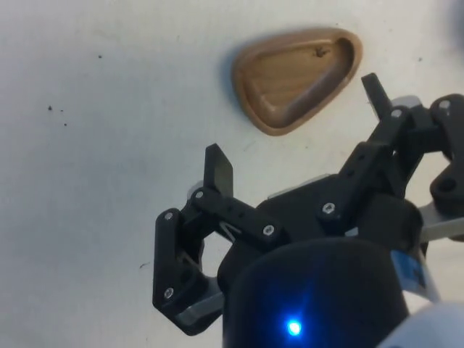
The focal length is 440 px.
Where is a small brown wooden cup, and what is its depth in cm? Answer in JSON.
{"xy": [297, 76], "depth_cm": 33.9}
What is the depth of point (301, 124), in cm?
35.2
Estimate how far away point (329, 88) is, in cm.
34.1
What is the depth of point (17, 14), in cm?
30.7
